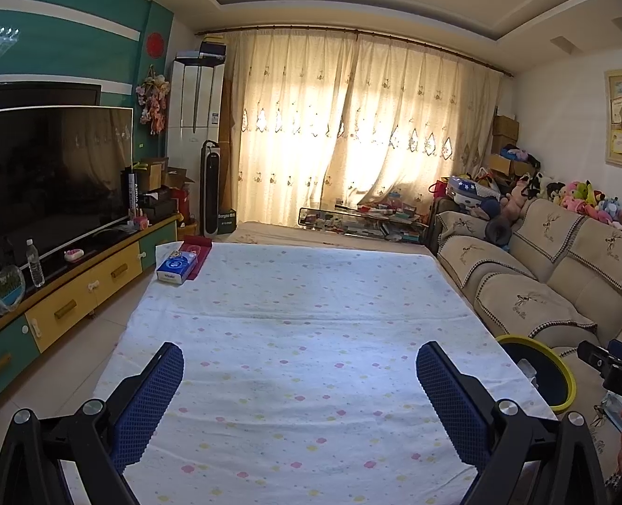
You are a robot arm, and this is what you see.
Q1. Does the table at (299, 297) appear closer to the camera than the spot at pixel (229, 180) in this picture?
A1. Yes.

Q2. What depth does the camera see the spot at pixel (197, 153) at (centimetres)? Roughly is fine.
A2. 248 cm.

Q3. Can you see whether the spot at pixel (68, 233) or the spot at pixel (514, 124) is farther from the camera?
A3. The spot at pixel (514, 124).

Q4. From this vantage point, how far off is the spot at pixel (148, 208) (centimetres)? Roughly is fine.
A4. 190 cm.

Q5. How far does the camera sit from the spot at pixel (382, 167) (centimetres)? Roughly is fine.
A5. 288 cm.

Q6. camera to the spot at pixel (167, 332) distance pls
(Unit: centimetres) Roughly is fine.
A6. 36 cm.

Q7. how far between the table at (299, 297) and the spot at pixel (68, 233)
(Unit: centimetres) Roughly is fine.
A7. 171 cm.

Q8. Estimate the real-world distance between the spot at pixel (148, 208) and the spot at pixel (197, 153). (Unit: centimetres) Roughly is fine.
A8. 85 cm.

